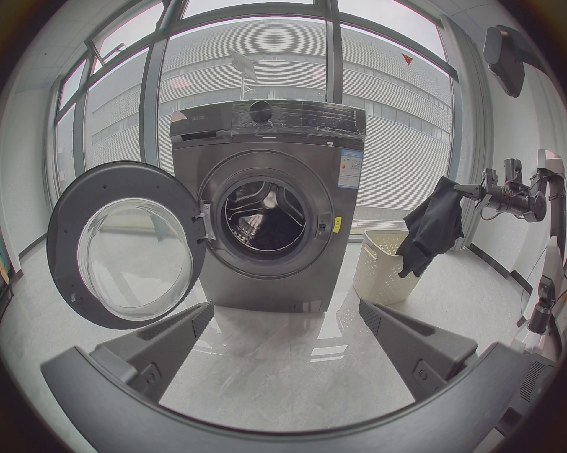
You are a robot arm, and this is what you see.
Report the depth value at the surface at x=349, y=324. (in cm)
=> 61.1 cm
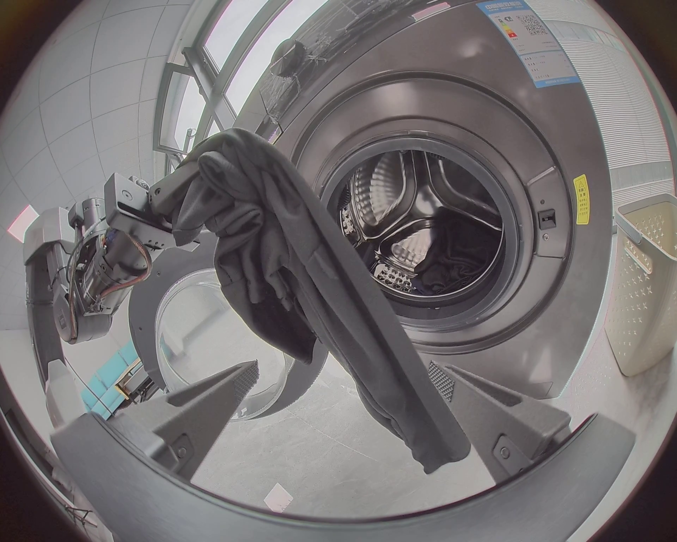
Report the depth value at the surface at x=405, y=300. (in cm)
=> 38.2 cm
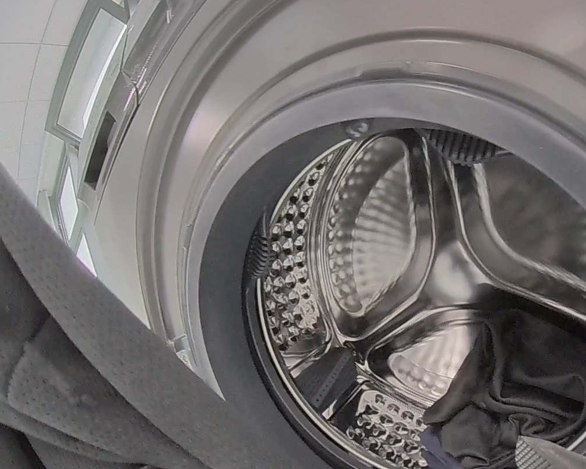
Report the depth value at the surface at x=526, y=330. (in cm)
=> 21.6 cm
